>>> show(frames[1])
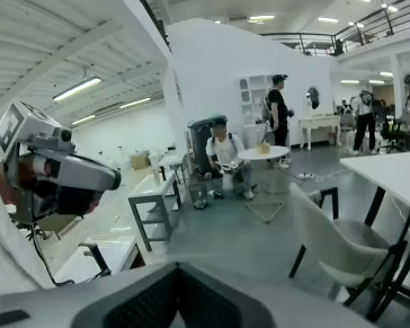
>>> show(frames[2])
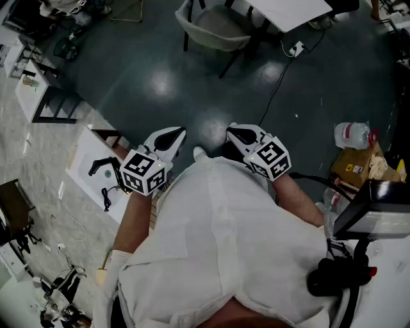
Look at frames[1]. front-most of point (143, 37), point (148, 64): point (143, 37)
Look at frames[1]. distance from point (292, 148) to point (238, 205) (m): 2.57
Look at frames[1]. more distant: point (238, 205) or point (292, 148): point (292, 148)
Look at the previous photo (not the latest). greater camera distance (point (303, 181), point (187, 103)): point (187, 103)
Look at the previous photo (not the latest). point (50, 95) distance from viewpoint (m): 2.49
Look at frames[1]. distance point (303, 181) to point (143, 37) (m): 2.91
